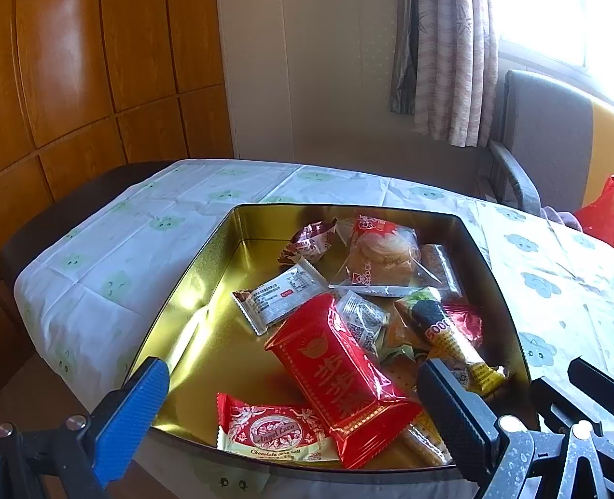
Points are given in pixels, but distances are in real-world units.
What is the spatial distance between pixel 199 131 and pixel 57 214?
1073mm

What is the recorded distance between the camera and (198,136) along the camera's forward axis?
1.48 m

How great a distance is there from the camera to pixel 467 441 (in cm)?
6.2

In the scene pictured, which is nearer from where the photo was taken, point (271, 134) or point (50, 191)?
point (50, 191)

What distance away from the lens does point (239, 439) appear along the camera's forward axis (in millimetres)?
161

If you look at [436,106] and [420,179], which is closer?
[436,106]

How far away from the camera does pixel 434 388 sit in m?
0.09

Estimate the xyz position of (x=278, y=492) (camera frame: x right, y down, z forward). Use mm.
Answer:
(-17, 163, 149)

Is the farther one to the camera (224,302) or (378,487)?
(224,302)

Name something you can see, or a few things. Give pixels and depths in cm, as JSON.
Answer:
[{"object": "wrapped snacks", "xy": [342, 354], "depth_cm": 18.7}, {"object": "gold tin", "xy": [207, 268], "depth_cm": 29.6}]

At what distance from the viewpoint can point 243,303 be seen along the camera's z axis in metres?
0.27

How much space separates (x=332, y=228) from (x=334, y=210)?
0.03 metres

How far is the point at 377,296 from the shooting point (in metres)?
0.25

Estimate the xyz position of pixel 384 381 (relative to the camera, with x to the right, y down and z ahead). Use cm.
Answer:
(5.3, 8.7, 18.0)

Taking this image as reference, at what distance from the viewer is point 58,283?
1.076 ft

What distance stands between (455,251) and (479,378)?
0.631ft

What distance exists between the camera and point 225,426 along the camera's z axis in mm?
166

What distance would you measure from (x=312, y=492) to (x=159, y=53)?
1.60m
